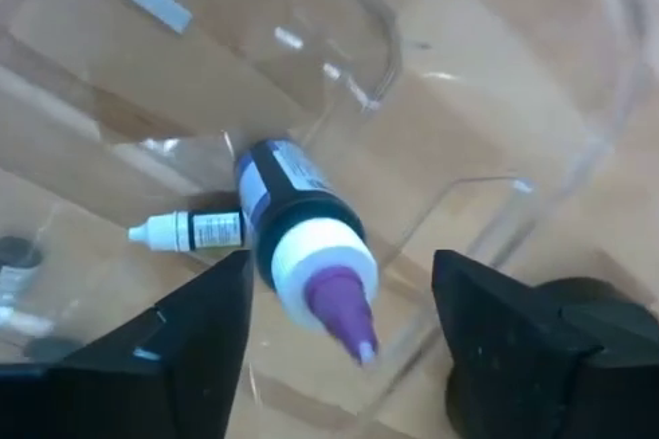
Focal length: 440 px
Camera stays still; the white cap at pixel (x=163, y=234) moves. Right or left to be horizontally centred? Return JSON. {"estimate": "right"}
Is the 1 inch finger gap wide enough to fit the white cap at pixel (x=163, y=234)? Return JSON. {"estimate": true}
